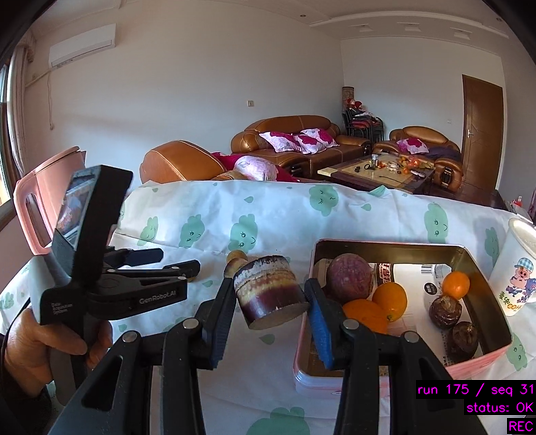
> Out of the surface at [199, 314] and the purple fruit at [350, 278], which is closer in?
the surface at [199, 314]
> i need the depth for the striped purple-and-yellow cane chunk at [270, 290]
around 95mm
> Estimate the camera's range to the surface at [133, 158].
around 1874mm
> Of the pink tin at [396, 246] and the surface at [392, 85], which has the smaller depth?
the pink tin at [396, 246]
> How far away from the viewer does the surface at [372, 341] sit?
around 62mm
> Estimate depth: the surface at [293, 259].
around 263mm
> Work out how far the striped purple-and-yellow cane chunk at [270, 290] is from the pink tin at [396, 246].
around 177mm
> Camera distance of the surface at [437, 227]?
around 228mm
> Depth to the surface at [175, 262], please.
around 274mm
